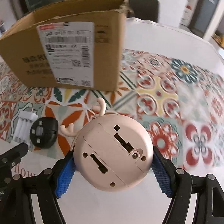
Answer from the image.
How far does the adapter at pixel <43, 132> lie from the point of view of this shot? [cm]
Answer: 16.3
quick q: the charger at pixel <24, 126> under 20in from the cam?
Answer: yep
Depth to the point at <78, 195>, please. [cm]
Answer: 14.7
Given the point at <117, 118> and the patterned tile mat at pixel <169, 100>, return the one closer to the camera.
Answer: point at <117, 118>
